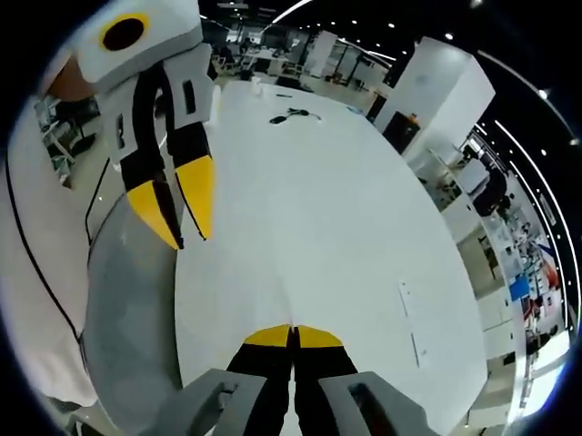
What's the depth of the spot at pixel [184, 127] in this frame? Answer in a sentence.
The spot at pixel [184, 127] sits 8.3 cm from the camera.
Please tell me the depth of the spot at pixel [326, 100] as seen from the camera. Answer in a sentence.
The range from the camera to the spot at pixel [326, 100] is 132.7 cm.
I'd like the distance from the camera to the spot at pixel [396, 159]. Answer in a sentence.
Relative to the camera, the spot at pixel [396, 159] sits at a depth of 102.7 cm.
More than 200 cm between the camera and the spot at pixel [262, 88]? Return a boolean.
False
